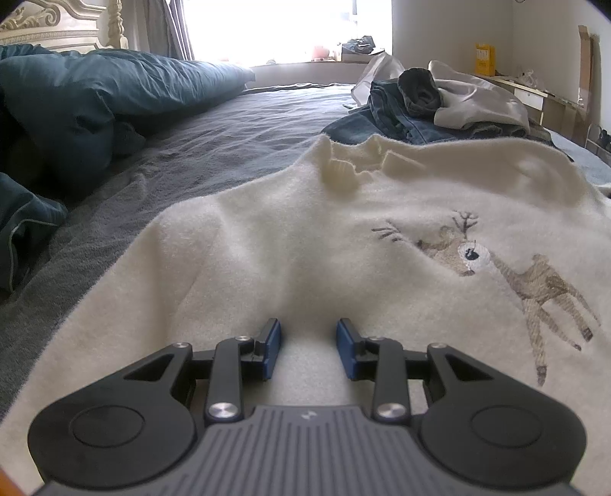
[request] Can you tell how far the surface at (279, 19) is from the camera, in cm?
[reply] Close to 179.4 cm.
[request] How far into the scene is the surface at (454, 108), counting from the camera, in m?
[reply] The camera is 0.329 m from the surface at (454, 108).
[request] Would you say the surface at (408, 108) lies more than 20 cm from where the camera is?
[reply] Yes
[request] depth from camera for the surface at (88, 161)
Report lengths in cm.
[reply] I'd estimate 33.1 cm.
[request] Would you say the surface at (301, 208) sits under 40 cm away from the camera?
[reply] Yes
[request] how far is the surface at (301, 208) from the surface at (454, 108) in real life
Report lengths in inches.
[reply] The distance is about 12.0 in.
